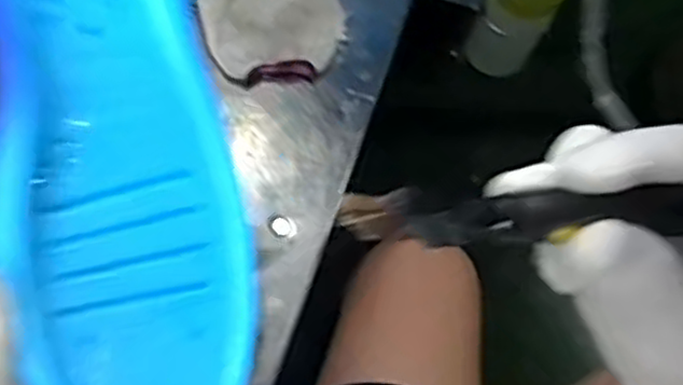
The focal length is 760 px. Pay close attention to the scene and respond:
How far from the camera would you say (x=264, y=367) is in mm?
585

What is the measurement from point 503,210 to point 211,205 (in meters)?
0.10

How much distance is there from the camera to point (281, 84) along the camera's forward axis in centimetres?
68.3

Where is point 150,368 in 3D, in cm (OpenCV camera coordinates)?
(-6.6, 6.1, 25.6)

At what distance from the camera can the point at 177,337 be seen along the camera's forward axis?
26.6 cm

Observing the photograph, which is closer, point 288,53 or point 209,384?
point 209,384

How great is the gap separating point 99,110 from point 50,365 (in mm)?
90

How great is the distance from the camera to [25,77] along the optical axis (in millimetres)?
246

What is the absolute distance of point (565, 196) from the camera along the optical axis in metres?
0.24

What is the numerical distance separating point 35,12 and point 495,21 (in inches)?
25.07

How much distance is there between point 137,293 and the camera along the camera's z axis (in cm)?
26.1

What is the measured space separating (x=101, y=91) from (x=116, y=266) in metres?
0.06

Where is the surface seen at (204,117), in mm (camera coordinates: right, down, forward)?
(-52, -28, 284)

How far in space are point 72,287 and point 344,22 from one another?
51.3 cm

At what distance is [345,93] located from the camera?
0.69m

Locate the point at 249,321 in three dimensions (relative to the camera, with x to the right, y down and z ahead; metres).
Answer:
(-0.035, 0.048, 0.282)

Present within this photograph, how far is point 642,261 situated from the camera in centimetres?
24.6

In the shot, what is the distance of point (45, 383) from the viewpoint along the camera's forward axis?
23.1cm

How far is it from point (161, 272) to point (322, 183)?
39.0 cm
